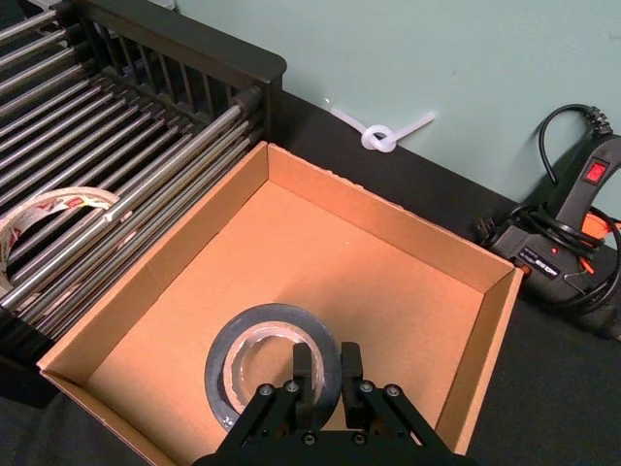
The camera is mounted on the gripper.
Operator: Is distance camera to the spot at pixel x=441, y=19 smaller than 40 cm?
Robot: yes
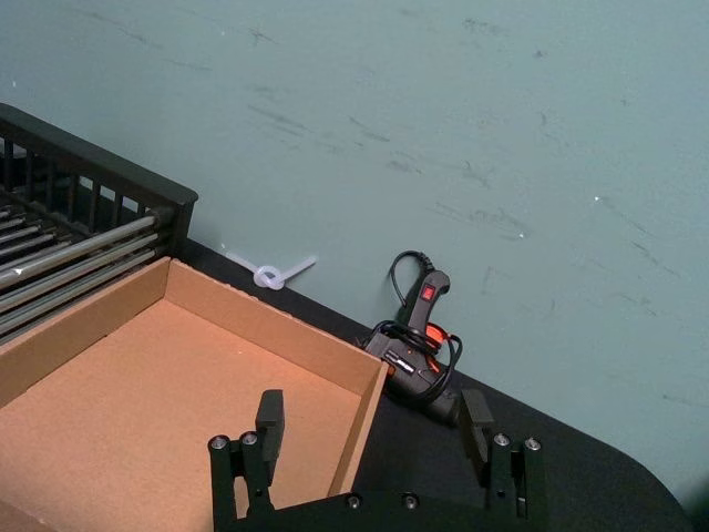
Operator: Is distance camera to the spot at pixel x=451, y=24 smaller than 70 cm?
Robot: yes
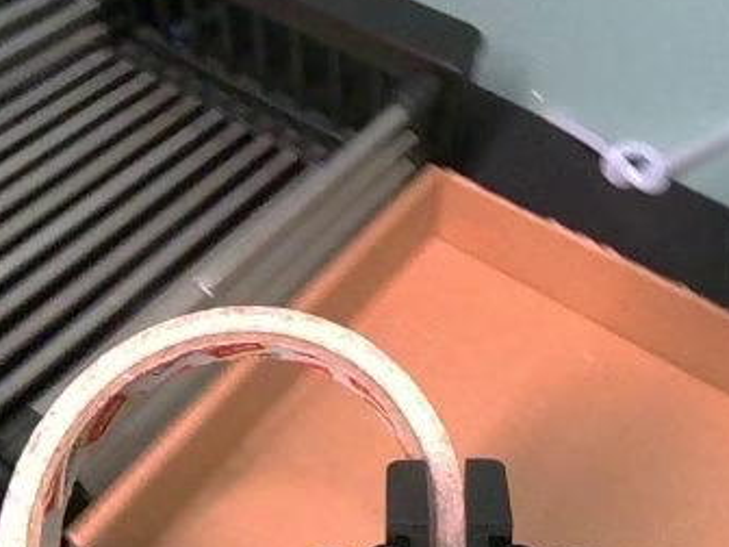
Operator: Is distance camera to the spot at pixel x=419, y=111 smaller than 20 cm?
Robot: no
